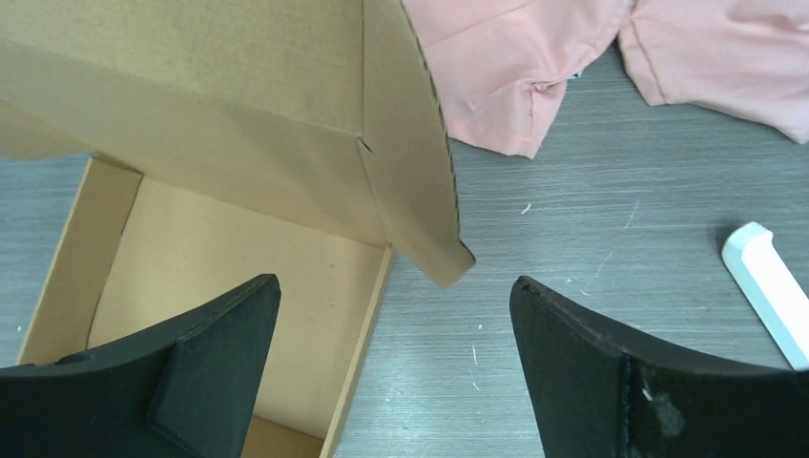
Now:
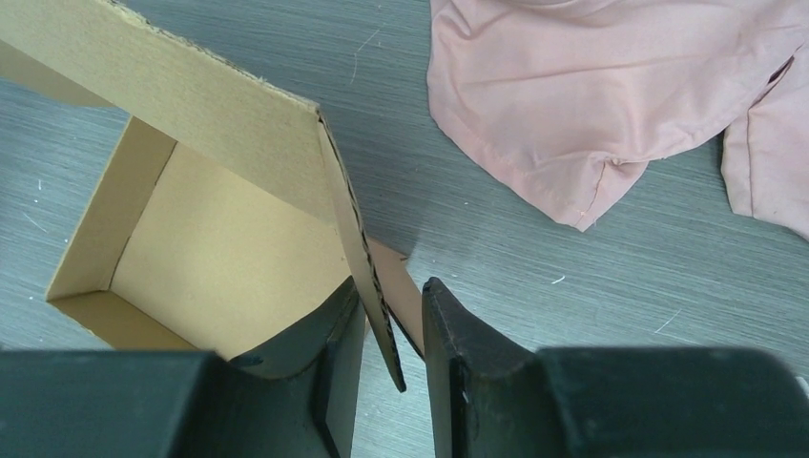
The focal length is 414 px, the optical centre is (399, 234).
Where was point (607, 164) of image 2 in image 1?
[533, 91]
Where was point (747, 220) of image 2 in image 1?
[663, 109]
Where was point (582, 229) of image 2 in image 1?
[531, 156]
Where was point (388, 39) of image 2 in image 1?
hidden
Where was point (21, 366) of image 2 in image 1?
on the gripper
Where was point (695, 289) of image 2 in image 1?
[644, 179]
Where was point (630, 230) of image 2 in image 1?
[572, 146]
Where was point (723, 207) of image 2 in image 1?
[640, 104]
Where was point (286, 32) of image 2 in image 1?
hidden
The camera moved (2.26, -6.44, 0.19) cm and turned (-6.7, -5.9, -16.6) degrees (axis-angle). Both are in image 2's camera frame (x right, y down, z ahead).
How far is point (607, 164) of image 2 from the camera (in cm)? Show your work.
Match in image 1: (533, 91)
Lens distortion: small
Corrected for the turn = (533, 91) rotated by (6.7, 5.9, 16.6) degrees = (635, 83)
Disparity in y = 83 - 164 = -81 px
Pixels from centre = 83 - 234 = -151 px
Depth = (focal length · move down - pixels from centre · move ahead) / disparity = (414 · (-6.44) - (-151) · 0.19) / (-81) = (-2666.16 - (-28.69)) / (-81) = -2637.47 / (-81) = 32.6 cm
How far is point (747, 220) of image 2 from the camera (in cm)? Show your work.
Match in image 1: (663, 109)
Lens distortion: small
Corrected for the turn = (663, 109) rotated by (6.7, 5.9, 16.6) degrees = (774, 141)
Disparity in y = 141 - 220 = -79 px
Pixels from centre = 141 - 234 = -93 px
Depth = (focal length · move down - pixels from centre · move ahead) / disparity = (414 · (-6.44) - (-93) · 0.19) / (-79) = (-2666.16 - (-17.67)) / (-79) = -2648.49 / (-79) = 33.5 cm
